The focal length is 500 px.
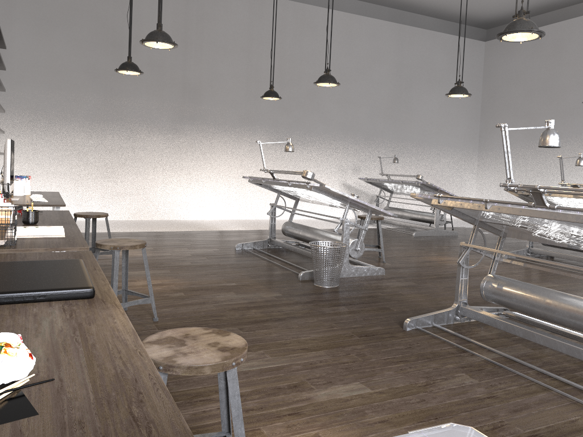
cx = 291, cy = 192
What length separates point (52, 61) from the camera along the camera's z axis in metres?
8.17

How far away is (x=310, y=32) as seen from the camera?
10.2 m

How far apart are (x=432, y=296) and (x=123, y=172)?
6204 mm

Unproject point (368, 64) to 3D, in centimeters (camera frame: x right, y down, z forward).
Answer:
(167, -277, 1090)

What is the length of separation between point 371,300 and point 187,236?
371cm

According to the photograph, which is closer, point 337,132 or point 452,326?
point 452,326

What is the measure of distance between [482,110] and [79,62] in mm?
9168

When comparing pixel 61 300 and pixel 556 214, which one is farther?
pixel 556 214

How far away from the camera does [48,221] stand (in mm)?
3025

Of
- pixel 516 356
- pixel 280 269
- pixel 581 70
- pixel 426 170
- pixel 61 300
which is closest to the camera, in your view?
pixel 61 300

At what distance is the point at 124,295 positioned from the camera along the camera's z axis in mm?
3510

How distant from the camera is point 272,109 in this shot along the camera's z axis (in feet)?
32.7

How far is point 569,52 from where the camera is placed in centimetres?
1041

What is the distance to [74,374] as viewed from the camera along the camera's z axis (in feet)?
2.96

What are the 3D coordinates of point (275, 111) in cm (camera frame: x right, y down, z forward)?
(-32, -159, 999)

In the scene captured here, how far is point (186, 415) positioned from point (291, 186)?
322 cm

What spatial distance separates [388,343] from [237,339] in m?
1.78

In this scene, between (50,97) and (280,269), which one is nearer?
(280,269)

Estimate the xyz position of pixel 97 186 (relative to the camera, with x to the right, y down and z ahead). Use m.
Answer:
(-3.31, -0.09, 8.60)

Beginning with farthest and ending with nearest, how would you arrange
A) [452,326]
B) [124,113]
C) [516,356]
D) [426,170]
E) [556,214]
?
1. [426,170]
2. [124,113]
3. [452,326]
4. [516,356]
5. [556,214]

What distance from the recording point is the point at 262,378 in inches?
98.5

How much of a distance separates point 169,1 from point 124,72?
3.86 meters

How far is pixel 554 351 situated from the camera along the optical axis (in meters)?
3.09
